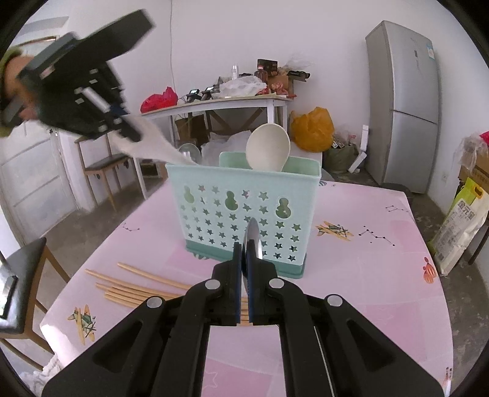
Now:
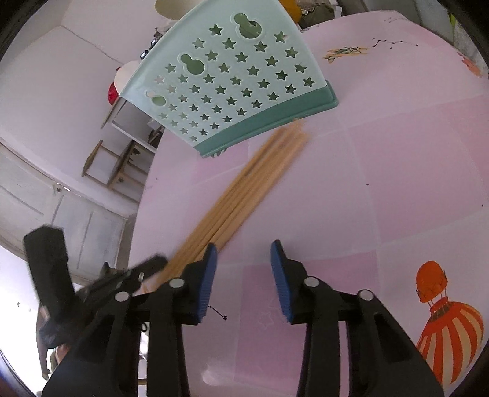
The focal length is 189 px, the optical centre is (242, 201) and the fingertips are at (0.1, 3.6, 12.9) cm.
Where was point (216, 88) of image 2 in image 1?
[232, 225]
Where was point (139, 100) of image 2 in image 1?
[176, 185]
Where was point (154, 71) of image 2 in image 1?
[203, 180]
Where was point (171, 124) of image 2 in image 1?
[183, 216]
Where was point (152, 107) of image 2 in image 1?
[180, 197]
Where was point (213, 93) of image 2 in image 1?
[227, 226]
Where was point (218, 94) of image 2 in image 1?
[231, 228]
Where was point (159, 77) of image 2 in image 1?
[203, 187]
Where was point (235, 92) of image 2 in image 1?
[241, 235]
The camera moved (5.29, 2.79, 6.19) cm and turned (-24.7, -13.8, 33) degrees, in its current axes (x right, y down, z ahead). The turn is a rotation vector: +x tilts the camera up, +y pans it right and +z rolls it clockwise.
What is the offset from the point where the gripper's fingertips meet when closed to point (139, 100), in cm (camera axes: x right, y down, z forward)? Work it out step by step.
Same point in image 1: (176, 185)
Lens distortion: too large to triangulate
Estimated depth ≈ 15.9 cm
Right of the camera ≈ -11.1 cm
Down from the camera ≈ -10.9 cm
Offset = (right, down, depth) − fingertips = (-11.1, -10.9, 15.9) − (0.1, 3.6, 12.9) = (-11.2, -14.5, 3.0) cm
Between the fingers? no
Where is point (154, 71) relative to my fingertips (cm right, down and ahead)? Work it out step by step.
Same point in image 1: (203, 180)
Lens distortion: too large to triangulate
Estimated depth ≈ 12.8 cm
Right of the camera ≈ -8.0 cm
Down from the camera ≈ -12.0 cm
Offset = (right, down, depth) − fingertips = (-8.0, -12.0, 12.8) − (0.1, 3.6, 12.9) = (-8.1, -15.6, -0.1) cm
Between the fingers? no
